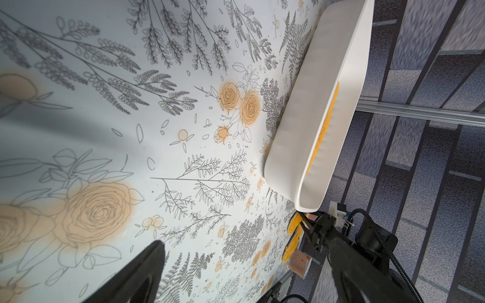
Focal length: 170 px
lateral correction for the box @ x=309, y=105: right
the box axial distance ahead of gripper (metres): 0.19
